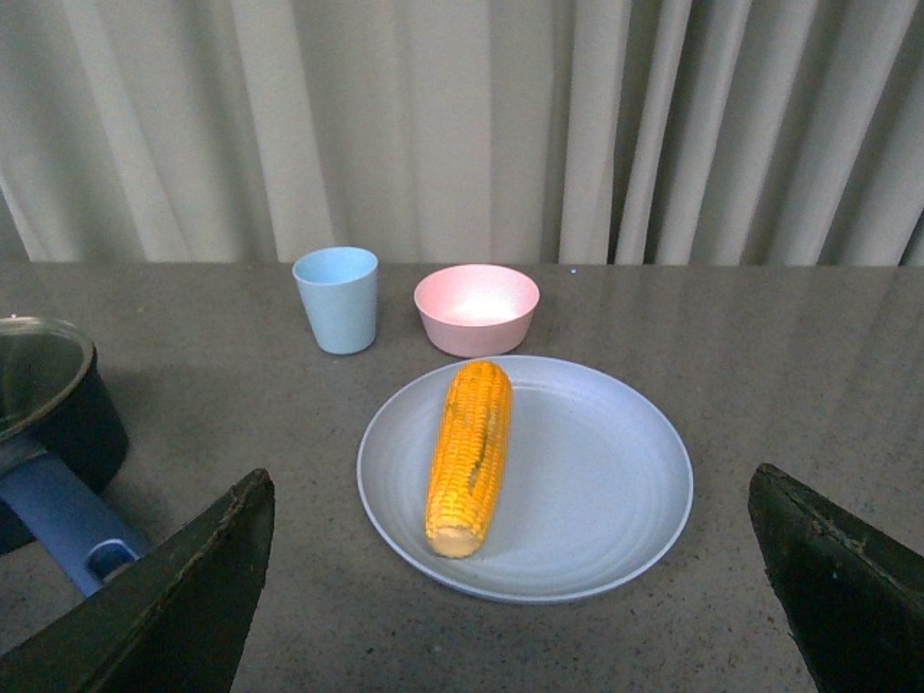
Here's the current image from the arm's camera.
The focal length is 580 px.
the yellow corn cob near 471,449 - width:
47 millimetres
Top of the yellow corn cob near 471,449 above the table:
54 millimetres
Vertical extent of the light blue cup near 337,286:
82 millimetres
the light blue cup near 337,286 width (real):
66 millimetres
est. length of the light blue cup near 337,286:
105 millimetres
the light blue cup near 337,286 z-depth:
501 millimetres
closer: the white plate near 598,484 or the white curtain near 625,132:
the white plate
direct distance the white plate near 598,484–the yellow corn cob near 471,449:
100 millimetres
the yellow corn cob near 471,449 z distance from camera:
371 millimetres
